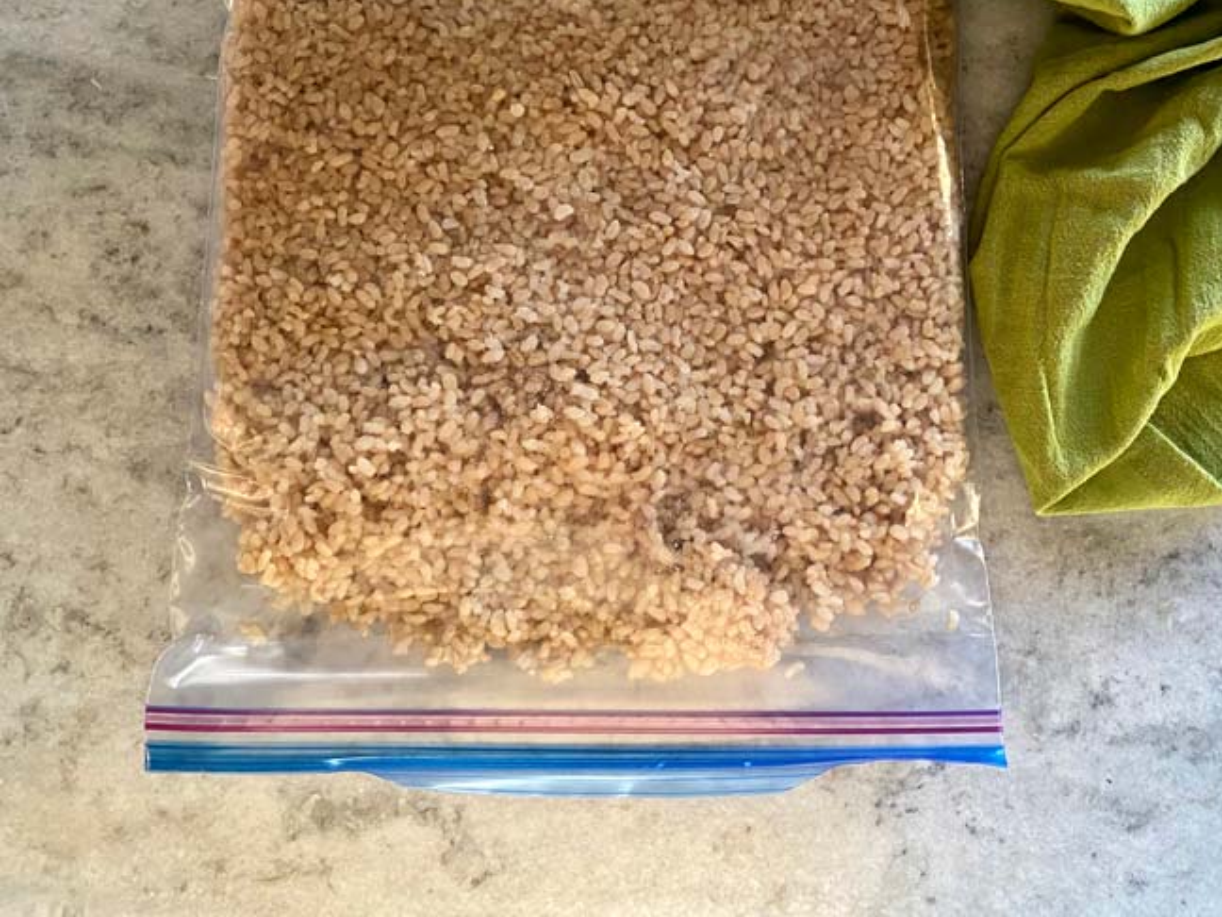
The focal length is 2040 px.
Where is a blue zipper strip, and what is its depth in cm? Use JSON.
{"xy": [562, 763], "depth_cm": 64.3}
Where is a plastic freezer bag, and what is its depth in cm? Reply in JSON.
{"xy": [583, 368], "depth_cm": 64.2}
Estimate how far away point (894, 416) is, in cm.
65.0
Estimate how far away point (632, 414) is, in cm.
64.1
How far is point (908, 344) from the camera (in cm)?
65.5
